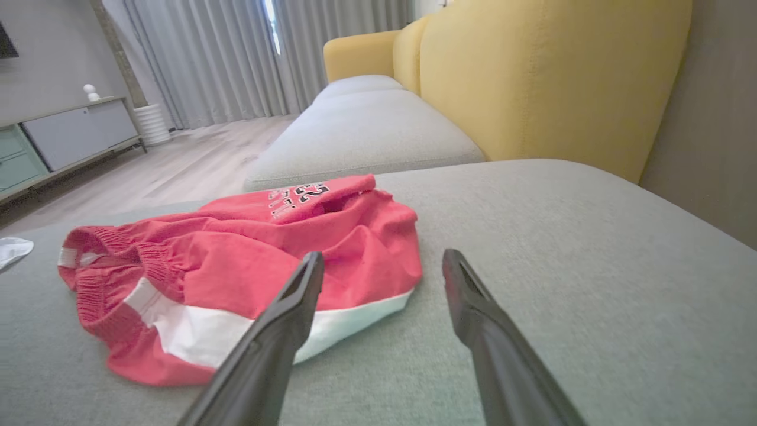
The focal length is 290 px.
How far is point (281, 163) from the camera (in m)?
0.65
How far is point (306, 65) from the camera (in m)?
3.30
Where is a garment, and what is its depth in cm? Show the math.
Location: (174, 277)
Edge pixels: (79, 317), (418, 248)
Size in the image = √((418 − 79)² + (317 − 248)²) = 346 px
True size ≈ 25.4 cm
Depth = focal length × true size / size in the image = 290 × 25.4 / 346 = 21.3 cm
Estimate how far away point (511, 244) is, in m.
0.26
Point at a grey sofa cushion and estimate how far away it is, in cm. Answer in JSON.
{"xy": [621, 283], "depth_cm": 21.4}
